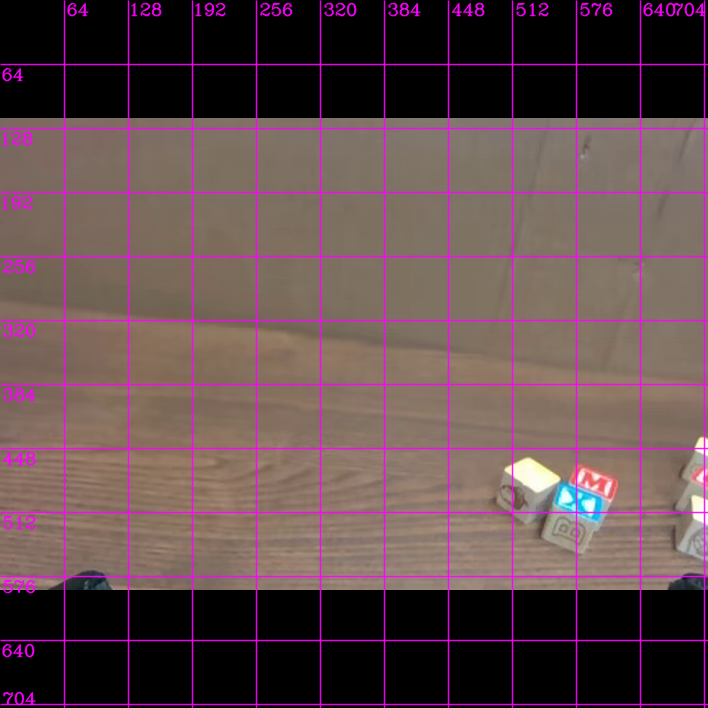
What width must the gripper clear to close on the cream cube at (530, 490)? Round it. Around 3 centimetres
